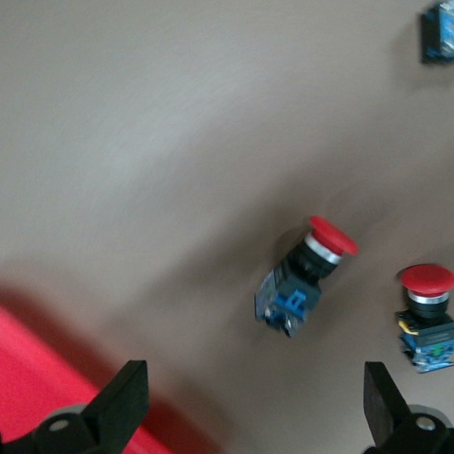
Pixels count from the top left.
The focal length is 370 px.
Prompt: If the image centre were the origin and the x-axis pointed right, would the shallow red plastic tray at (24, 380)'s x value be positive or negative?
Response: negative

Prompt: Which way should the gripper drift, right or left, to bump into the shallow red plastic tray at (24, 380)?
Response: left

